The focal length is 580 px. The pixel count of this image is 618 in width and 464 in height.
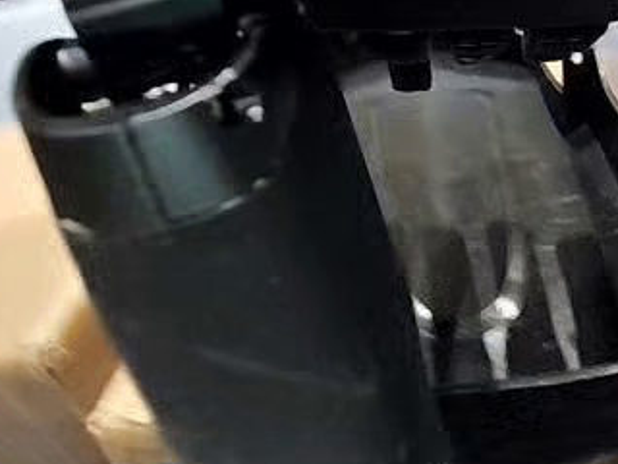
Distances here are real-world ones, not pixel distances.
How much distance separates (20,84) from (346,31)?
0.122 feet

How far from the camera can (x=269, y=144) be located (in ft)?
0.21

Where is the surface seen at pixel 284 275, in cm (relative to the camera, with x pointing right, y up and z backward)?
(-0.2, -0.5, -6.9)

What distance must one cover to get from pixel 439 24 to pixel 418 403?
5.5 centimetres

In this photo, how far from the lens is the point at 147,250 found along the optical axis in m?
0.07

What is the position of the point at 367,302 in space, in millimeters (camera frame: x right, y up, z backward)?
(8, -9, -77)

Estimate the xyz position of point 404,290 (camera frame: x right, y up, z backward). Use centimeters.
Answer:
(1.4, -0.9, -8.7)

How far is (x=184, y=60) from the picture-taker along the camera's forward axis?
0.07 meters

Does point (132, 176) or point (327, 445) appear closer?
point (132, 176)

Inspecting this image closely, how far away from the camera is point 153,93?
0.209ft

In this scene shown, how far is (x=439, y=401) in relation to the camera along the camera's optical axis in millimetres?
117

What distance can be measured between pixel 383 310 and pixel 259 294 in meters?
0.02

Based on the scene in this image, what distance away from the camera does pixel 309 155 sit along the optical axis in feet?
0.22

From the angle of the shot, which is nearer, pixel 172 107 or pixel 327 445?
pixel 172 107

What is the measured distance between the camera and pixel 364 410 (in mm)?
81

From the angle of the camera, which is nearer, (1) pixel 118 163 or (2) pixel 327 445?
(1) pixel 118 163

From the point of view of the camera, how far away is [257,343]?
0.238 feet

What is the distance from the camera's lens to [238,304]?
7.0cm

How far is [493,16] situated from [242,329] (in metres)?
0.05

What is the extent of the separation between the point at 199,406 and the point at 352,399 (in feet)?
0.06
